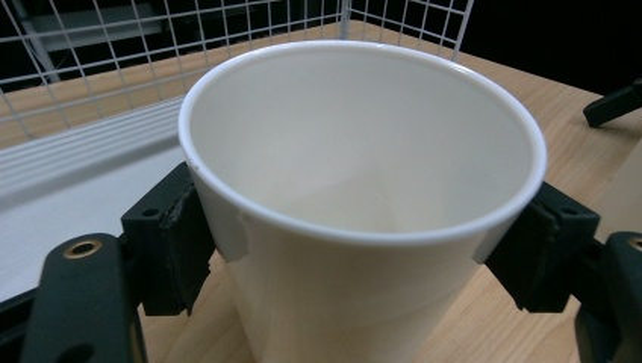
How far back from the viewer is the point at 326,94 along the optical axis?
11.4 centimetres

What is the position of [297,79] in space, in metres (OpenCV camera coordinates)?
(-0.008, -0.034, 0.108)

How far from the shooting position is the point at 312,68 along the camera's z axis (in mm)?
109

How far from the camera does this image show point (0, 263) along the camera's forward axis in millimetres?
166

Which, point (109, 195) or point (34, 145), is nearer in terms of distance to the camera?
point (109, 195)

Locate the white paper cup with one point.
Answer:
(364, 220)

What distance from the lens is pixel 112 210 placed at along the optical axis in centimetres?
19.5

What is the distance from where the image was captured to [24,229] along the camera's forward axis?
18.2 cm

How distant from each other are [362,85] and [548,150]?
267mm

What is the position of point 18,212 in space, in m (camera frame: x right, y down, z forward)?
(-0.176, 0.018, 0.190)

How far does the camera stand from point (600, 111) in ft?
1.046

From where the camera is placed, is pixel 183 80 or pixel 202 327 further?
pixel 183 80

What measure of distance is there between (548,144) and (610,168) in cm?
5.0

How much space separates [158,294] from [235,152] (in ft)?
0.145

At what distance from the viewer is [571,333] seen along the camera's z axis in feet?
0.560

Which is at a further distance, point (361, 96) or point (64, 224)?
point (64, 224)

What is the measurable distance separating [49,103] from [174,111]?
0.474 feet

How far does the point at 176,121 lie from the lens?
0.885 feet
